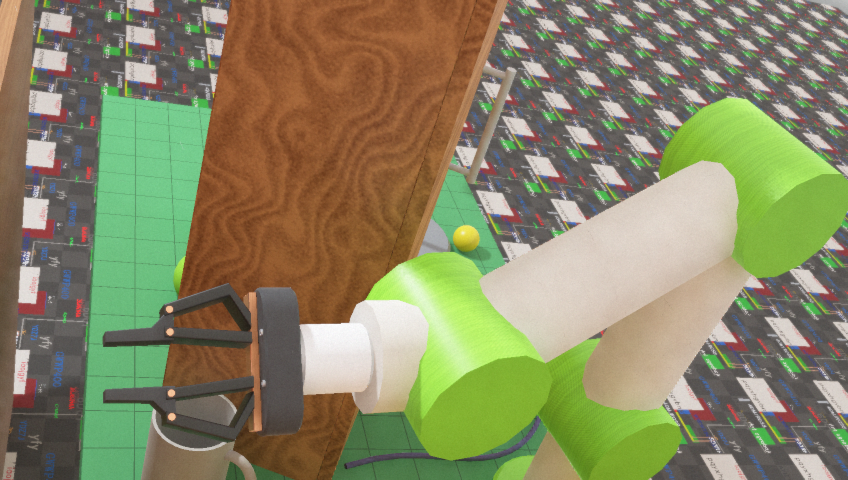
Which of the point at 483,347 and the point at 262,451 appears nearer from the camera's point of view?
the point at 483,347

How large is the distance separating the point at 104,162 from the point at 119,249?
0.655 feet

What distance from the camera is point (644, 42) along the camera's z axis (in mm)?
4729

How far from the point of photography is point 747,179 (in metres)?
0.725

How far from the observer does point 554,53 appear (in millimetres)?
4234

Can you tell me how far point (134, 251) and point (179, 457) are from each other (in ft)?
1.410

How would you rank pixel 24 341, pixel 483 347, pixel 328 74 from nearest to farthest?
pixel 483 347
pixel 328 74
pixel 24 341

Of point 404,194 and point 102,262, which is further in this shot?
point 102,262

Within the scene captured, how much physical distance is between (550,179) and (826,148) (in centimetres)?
174.7

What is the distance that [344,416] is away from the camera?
0.915m

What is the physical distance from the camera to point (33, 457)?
1.736 m

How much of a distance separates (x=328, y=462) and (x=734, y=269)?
0.448 meters

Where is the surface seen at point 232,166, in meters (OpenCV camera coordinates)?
(-0.162, -0.062, 0.782)

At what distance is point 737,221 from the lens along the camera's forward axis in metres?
0.728

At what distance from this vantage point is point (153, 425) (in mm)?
830

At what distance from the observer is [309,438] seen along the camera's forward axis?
929 millimetres

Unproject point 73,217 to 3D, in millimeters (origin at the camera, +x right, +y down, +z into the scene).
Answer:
(-881, -57, 2330)

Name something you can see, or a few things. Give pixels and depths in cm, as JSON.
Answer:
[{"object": "ball", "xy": [466, 238], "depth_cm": 137.3}]
